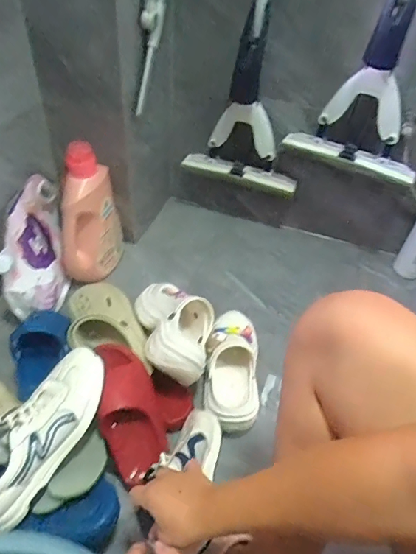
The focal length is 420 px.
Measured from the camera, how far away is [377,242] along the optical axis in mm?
1172

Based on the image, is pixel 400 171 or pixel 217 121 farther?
pixel 217 121

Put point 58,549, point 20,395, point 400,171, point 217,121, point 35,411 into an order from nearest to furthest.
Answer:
point 58,549 → point 35,411 → point 20,395 → point 400,171 → point 217,121

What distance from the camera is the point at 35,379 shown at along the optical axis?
777mm

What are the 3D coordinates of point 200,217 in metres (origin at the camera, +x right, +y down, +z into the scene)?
(-0.024, -0.183, 1.292)

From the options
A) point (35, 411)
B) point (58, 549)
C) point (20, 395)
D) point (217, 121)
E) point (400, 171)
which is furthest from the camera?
point (217, 121)

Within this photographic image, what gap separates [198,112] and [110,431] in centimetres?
82.3

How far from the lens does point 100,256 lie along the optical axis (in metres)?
1.002

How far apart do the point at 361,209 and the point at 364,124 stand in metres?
0.223

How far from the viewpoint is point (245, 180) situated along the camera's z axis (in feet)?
3.722

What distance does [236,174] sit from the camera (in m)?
1.140

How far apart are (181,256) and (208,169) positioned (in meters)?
0.251

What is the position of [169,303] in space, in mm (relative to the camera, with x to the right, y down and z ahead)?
(-77, 52, 830)

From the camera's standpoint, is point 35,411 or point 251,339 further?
point 251,339

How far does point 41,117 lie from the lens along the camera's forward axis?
95.1 centimetres

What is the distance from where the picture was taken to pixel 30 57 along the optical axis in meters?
0.862

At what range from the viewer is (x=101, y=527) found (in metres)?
0.566

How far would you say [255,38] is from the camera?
34.75 inches

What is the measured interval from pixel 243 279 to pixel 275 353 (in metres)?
0.227

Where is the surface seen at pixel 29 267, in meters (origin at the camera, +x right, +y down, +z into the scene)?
(-0.375, -0.021, 0.877)

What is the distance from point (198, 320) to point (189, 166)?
1.674 ft

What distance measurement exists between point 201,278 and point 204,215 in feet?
0.941

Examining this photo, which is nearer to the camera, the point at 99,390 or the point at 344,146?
the point at 99,390
